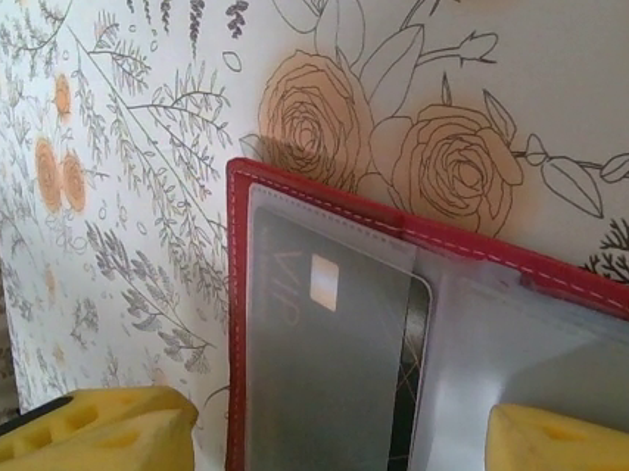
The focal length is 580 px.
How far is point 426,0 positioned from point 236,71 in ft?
0.212

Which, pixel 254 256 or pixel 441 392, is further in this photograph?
pixel 254 256

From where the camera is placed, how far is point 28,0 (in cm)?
27.5

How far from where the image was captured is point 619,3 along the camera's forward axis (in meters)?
0.077

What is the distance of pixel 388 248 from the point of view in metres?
0.109

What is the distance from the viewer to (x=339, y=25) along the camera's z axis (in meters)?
0.119

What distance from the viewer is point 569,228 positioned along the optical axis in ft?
0.292

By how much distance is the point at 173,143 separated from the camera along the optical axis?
18.7cm

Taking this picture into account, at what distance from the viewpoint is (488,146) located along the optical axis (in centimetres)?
9.7

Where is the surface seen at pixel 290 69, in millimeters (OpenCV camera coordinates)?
(-6, -39, 134)

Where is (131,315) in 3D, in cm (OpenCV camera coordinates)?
(-7.6, 3.3, 24.3)

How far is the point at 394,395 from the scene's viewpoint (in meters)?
0.115

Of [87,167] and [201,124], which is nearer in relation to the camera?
[201,124]

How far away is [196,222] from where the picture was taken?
18.4 centimetres

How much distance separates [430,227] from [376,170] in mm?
20

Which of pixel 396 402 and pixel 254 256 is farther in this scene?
pixel 254 256

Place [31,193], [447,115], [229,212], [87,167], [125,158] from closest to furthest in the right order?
[447,115] < [229,212] < [125,158] < [87,167] < [31,193]

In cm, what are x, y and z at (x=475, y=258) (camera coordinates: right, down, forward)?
(2.7, 0.4, 9.7)

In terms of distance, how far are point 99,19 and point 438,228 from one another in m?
0.171

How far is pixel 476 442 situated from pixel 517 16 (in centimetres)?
7.3

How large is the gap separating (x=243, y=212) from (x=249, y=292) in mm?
21

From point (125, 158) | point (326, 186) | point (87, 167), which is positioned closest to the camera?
point (326, 186)
